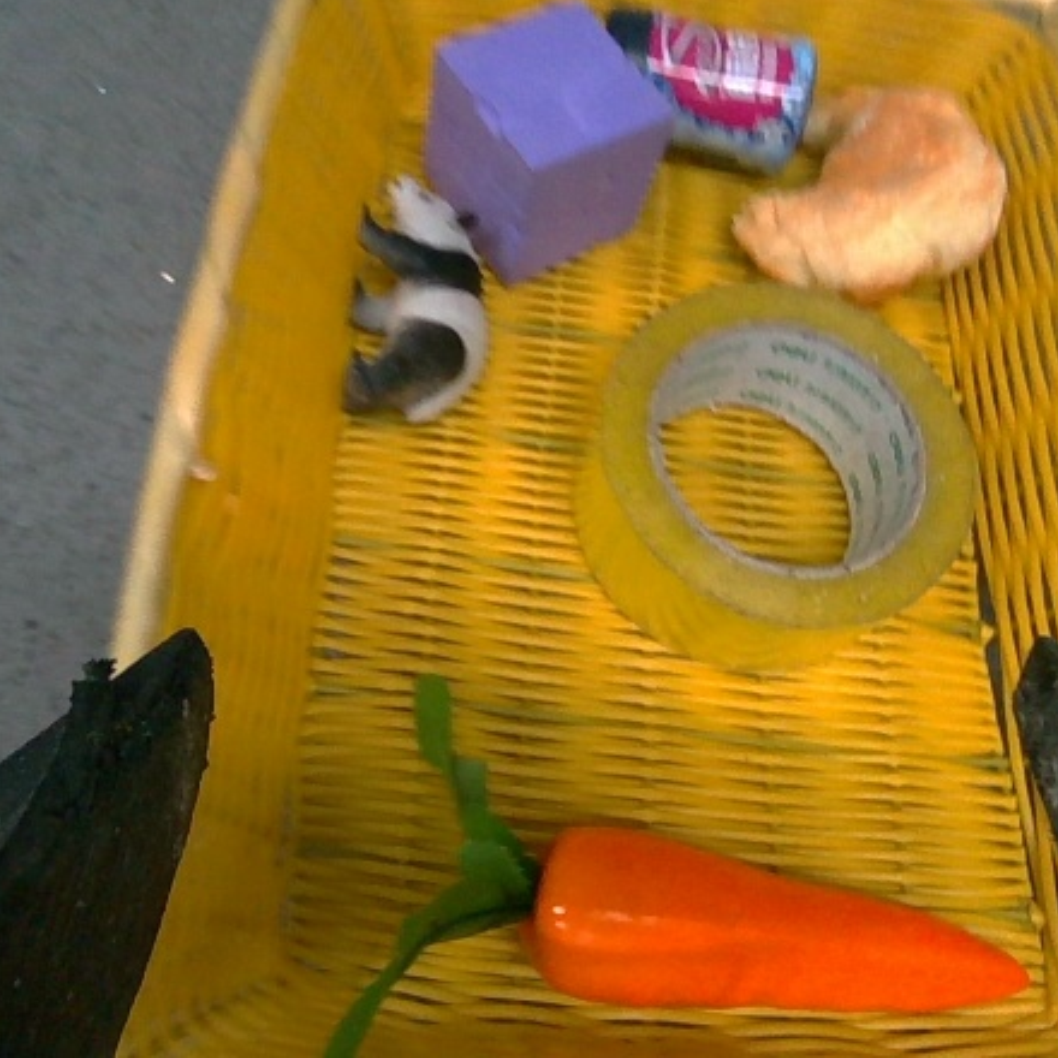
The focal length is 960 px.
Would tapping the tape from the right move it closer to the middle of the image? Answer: yes
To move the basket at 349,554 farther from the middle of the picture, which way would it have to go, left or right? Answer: left
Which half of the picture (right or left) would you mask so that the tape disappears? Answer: right
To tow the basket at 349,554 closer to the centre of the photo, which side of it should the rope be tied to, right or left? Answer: right
